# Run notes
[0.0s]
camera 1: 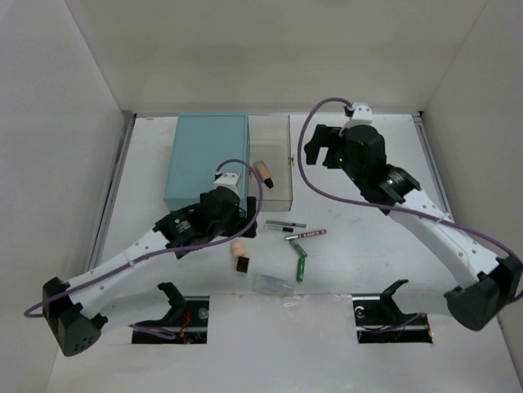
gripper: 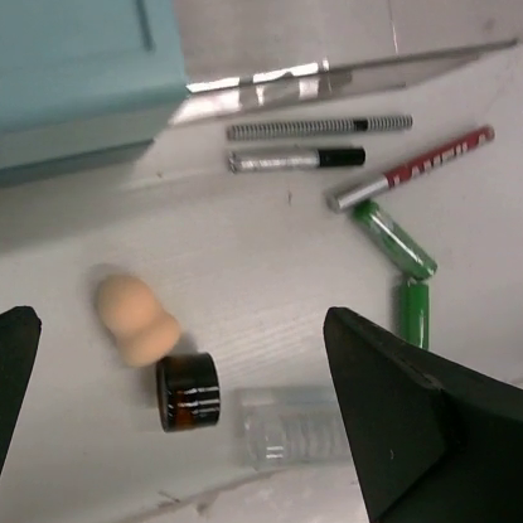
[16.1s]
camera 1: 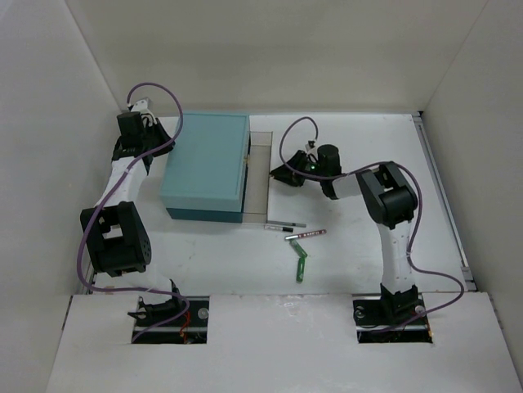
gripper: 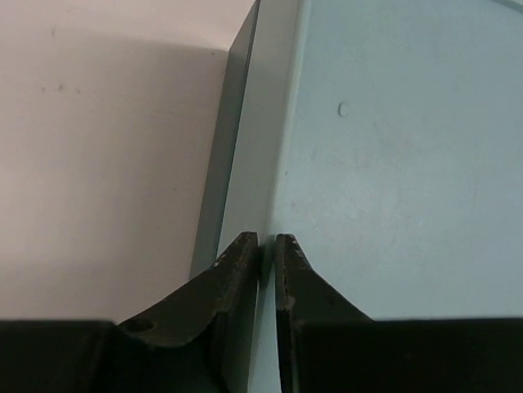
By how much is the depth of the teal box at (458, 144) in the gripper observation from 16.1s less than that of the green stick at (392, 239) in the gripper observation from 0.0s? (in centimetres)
15.3 cm.
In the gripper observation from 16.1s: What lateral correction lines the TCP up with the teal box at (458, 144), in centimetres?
Right: 7.5 cm.
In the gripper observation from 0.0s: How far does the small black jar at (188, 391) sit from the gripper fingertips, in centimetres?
14.5 cm.
